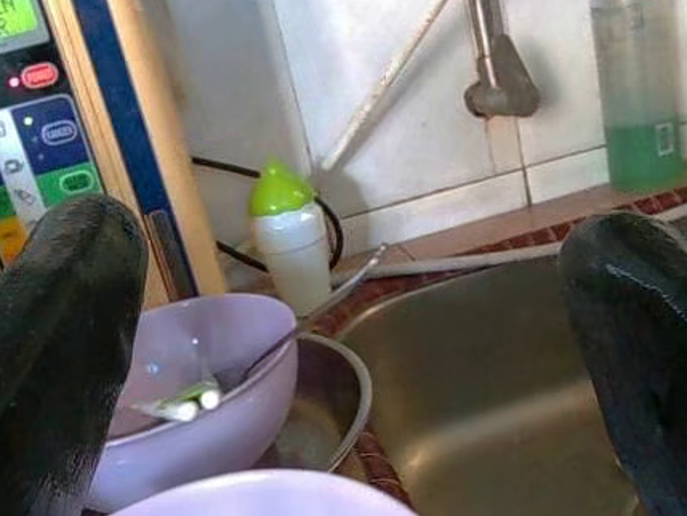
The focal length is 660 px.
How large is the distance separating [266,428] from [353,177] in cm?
31.7

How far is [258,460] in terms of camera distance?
299mm

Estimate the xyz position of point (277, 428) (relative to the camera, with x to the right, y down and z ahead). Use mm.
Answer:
(-31, 80, 310)

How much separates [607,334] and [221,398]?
0.677 ft

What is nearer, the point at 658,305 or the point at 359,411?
the point at 658,305

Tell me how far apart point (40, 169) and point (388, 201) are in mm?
312

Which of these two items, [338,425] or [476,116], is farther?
[476,116]

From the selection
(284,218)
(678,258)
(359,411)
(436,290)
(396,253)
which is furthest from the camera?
(396,253)

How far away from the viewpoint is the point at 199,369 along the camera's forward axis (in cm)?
36.5

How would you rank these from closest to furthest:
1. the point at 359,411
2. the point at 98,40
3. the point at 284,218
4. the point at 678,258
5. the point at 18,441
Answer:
1. the point at 18,441
2. the point at 678,258
3. the point at 359,411
4. the point at 98,40
5. the point at 284,218

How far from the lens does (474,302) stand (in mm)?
522

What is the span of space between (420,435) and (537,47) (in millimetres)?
350

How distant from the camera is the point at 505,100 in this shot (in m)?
0.516

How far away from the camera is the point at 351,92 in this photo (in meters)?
0.551

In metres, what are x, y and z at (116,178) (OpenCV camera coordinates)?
(-0.132, -0.046, 0.368)

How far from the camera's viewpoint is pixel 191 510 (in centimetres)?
21.9

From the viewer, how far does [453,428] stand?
535mm

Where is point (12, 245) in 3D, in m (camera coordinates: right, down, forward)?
(-0.192, -0.007, 0.364)

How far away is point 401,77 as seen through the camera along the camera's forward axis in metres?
0.557

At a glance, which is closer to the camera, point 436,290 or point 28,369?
point 28,369

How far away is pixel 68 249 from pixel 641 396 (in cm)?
7.3

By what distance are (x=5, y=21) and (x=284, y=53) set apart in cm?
24.3

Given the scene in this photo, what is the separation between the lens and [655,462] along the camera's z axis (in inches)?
3.20
